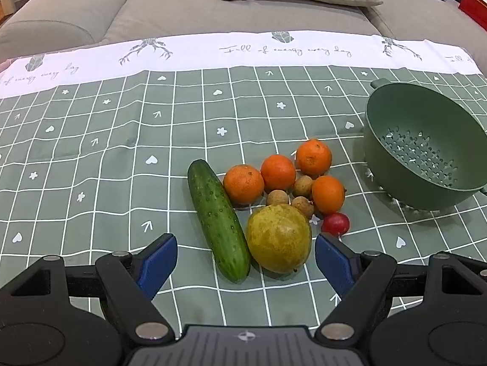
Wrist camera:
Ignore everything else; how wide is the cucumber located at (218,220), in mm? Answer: Somewhere near 39 millimeters.
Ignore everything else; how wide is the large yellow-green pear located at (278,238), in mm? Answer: Somewhere near 61 millimeters.
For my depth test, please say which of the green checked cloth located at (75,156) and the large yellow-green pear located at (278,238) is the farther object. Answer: Probably the green checked cloth.
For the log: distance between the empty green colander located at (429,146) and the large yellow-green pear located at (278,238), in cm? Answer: I get 31.5 centimeters.
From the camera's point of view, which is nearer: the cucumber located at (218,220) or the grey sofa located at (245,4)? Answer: I'd say the cucumber.
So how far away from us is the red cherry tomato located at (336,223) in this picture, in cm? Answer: Roughly 32.9 centimeters from the viewpoint.
